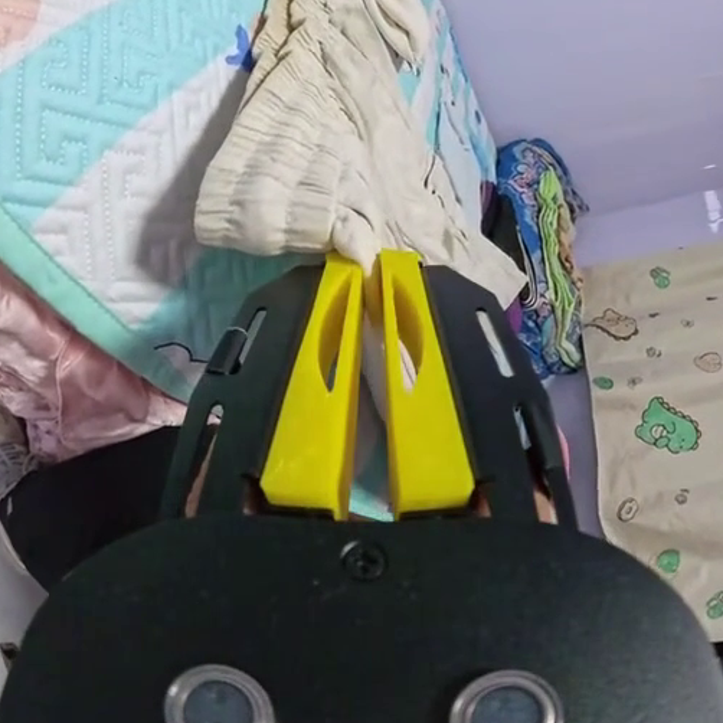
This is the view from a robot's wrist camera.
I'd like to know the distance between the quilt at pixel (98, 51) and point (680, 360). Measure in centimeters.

around 223.1 cm

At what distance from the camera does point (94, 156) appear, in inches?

around 7.3 in

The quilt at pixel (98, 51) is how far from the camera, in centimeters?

around 16.3 cm

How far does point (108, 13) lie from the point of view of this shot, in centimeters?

around 15.8 cm

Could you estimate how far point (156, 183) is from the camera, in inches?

around 8.9 in

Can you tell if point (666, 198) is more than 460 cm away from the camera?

no

